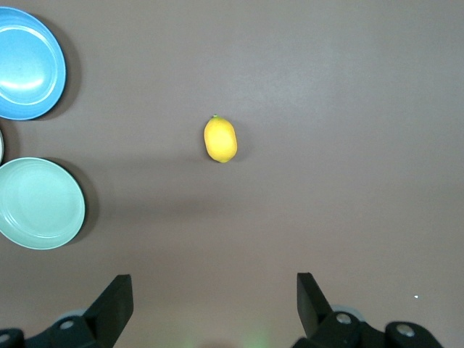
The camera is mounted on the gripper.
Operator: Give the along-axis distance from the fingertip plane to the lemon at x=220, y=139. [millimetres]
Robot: 361 millimetres
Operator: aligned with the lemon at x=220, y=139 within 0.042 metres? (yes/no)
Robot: no
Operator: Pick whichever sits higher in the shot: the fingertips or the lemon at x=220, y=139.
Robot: the lemon at x=220, y=139
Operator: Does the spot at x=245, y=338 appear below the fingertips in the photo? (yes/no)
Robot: yes
